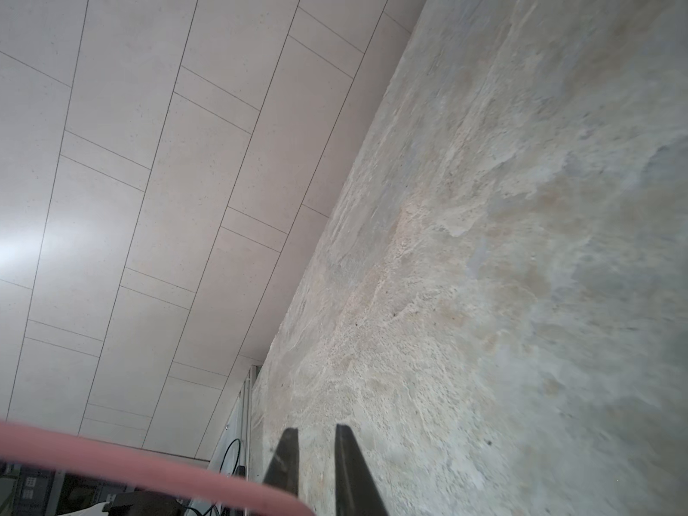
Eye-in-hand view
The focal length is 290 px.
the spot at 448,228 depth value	22.0 cm
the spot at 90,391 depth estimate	53.9 cm
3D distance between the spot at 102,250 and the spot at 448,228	56.9 cm
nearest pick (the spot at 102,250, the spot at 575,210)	the spot at 575,210
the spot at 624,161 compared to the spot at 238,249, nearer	the spot at 624,161
